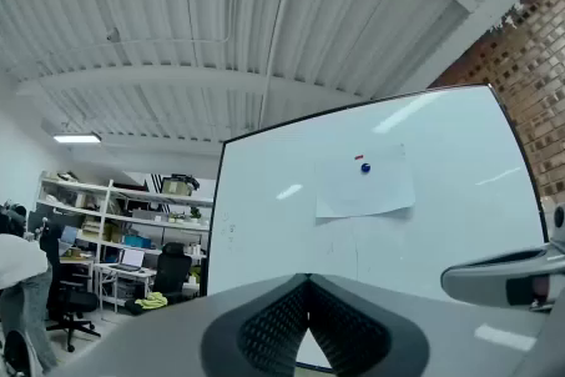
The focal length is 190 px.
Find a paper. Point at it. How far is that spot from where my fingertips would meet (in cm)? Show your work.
Where the fingertips would meet: pixel (318, 268), depth ≈ 11.0 cm
Paper: pixel (364, 186), depth ≈ 54.3 cm
Ahead = object depth - fingertip depth = 54.3 - 11.0 = 43.3 cm
Right of the fingertips ≈ 16.8 cm
Down from the fingertips ≈ -3.9 cm
Straight-line distance = sqrt(ahead^2 + right^2 + down^2) = sqrt(43.3^2 + 16.8^2 + (-3.9)^2) = 46.6 cm
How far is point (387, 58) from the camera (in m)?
1.58
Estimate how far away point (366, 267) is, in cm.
47.3
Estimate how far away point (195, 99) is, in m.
2.01
